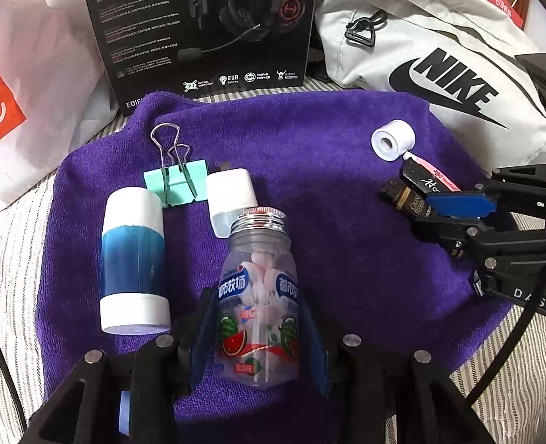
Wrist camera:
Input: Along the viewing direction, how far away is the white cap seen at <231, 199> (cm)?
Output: 12.4
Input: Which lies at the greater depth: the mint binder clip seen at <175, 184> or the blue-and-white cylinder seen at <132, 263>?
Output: mint binder clip
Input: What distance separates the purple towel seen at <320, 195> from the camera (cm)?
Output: 16.3
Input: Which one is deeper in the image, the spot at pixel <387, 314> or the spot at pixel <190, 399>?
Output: spot at pixel <387, 314>
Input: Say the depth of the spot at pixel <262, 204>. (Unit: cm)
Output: 15.6
